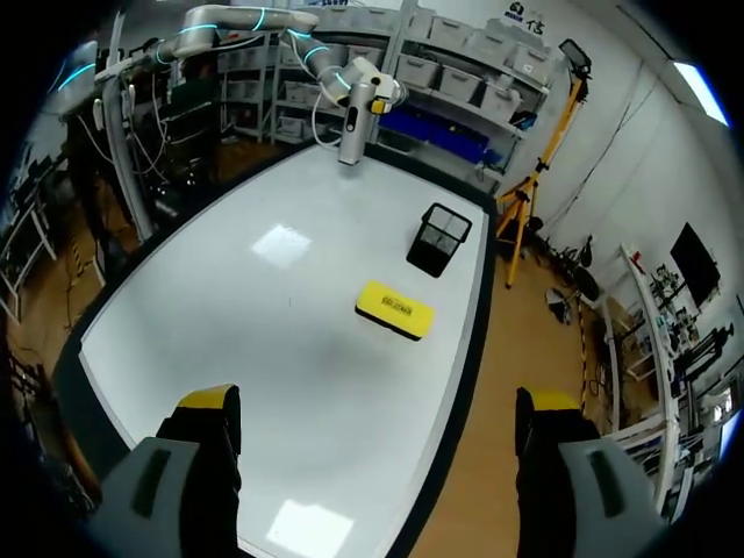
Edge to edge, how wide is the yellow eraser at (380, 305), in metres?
Around 0.052 m across.
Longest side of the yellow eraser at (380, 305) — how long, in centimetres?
Probably 10.9 cm.
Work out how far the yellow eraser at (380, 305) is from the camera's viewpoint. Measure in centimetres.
34.5 cm.
